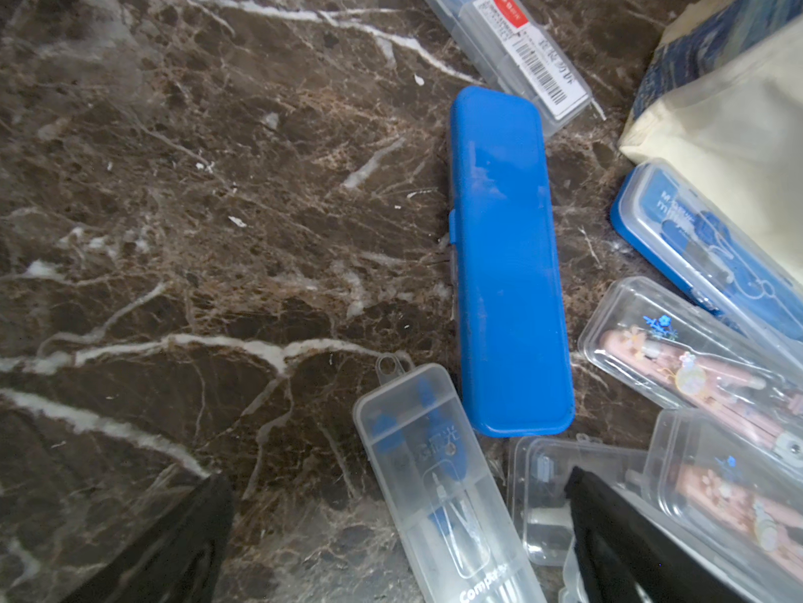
- Is the plain blue case at pixel column 515, row 355 right or left of the gripper's fingertips from this viewpoint?
= right
- Right or left — which way should the gripper go to line up with the frosted plastic barcode-labelled compass case at pixel column 451, row 518?
= right
- Looking at the picture, is the plain blue case at pixel column 515, row 355 down or up from the frosted plastic barcode-labelled compass case at pixel column 451, row 518? Just say which.
= up
- Is 2.8 cm of forward travel too little to carry the fingertips to the point where they line up with the plain blue case at pixel column 515, row 355? (yes/no)
= yes
